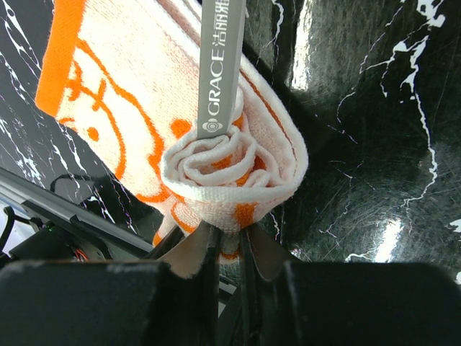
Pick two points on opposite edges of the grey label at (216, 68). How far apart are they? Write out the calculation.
True size ≈ 1.3 cm
Endpoints: (199, 68), (238, 70)
Apparent size = sqrt((238 - 199)^2 + (70 - 68)^2) = 39 px
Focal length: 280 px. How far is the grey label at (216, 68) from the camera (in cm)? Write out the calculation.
Depth = focal length * true size / apparent size = 280 * 1.3 / 39 = 9.3 cm
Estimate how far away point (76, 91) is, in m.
0.176
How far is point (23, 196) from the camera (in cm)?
44.1
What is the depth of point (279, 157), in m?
0.118
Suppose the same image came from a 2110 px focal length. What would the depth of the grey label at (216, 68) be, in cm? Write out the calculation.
Depth = focal length * true size / apparent size = 2110 * 1.3 / 39 = 70.3 cm
